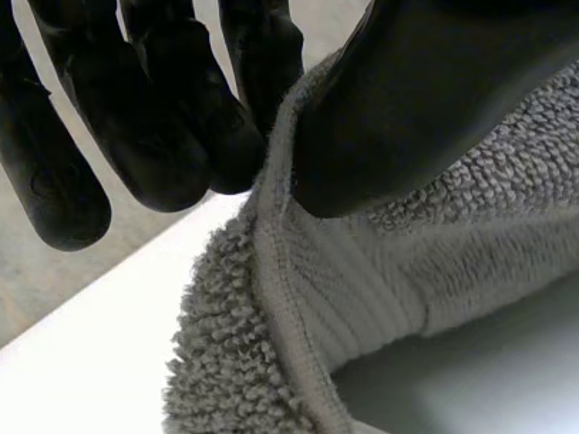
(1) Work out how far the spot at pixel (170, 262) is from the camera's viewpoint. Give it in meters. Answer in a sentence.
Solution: The distance between the lens and the spot at pixel (170, 262) is 0.506 m.
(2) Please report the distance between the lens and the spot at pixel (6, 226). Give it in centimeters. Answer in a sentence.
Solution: The range from the camera to the spot at pixel (6, 226) is 55.0 cm.
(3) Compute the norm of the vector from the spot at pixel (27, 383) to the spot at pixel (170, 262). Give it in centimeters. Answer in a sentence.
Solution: The direct distance between the spot at pixel (27, 383) and the spot at pixel (170, 262) works out to 15.9 cm.
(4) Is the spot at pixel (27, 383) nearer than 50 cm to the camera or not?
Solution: Yes
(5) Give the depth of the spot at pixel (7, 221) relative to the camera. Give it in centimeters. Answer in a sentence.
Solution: The distance between the lens and the spot at pixel (7, 221) is 55.0 cm.
